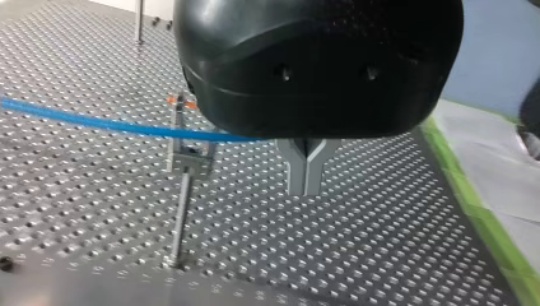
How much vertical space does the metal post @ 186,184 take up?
~103 mm

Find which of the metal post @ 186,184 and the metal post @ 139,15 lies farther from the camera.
the metal post @ 139,15

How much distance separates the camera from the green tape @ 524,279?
~464 mm

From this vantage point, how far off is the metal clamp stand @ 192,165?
~286 mm

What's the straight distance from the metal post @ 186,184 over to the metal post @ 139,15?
~520 mm

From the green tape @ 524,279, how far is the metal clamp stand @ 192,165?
~424 mm

